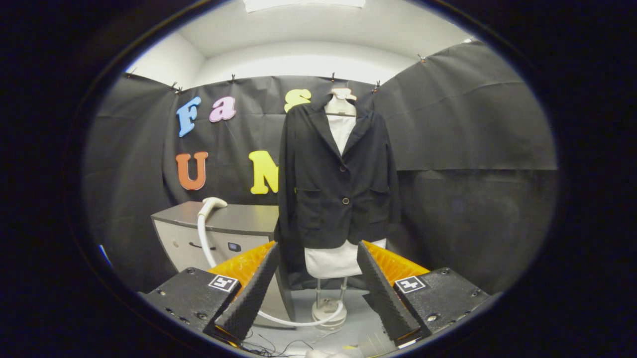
Of point x=437, y=158 and point x=373, y=119, the shallower in depth is point x=373, y=119.
The distance of point x=372, y=156 from point x=373, y=119 is about seven inches.
Point x=289, y=174 sits twenty-one inches from the camera.
The estimated depth of point x=372, y=156 from the camera is twenty inches.
From point x=222, y=140 to point x=292, y=197 it is thirty inches.
